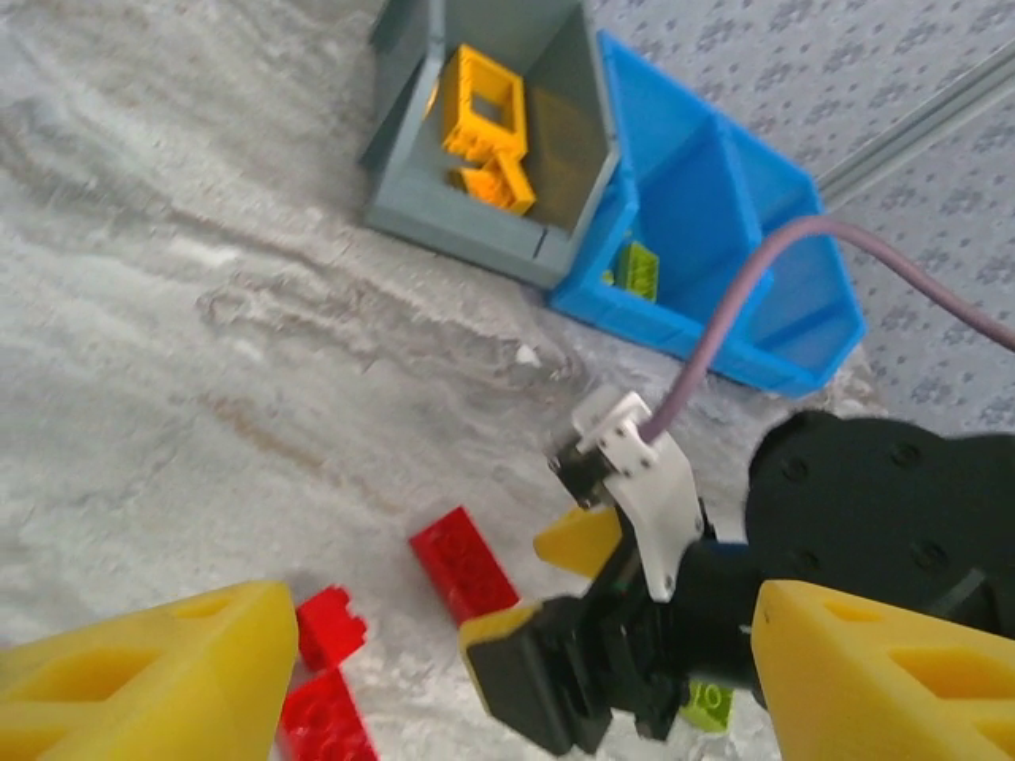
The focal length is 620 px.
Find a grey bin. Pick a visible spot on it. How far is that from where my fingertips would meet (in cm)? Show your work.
Where the fingertips would meet: at (524, 615), depth ≈ 9.3 cm
Grey bin: at (541, 38), depth ≈ 54.5 cm
Forward = object depth − fingertip depth = 54.5 − 9.3 = 45.2 cm
Right of the fingertips ≈ 2.2 cm
Down from the fingertips ≈ -33.7 cm
Total distance = √(forward² + right² + down²) = √(45.2² + 2.2² + (-33.7)²) = 56.4 cm
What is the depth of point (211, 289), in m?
0.349
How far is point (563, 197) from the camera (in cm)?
47.3
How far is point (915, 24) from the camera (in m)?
0.757
